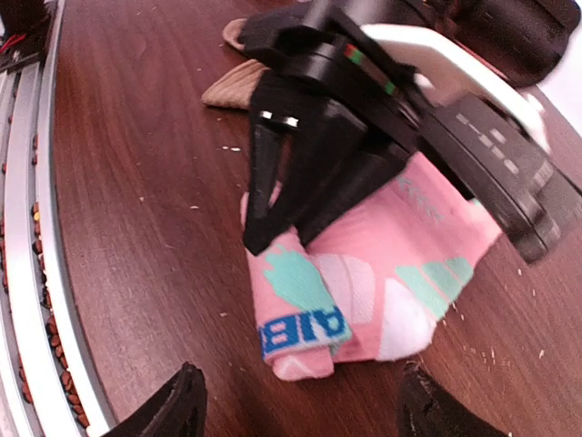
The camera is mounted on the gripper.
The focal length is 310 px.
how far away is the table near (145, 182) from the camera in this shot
17.6 centimetres

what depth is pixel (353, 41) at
9.2 centimetres

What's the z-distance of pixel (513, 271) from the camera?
19.3 centimetres

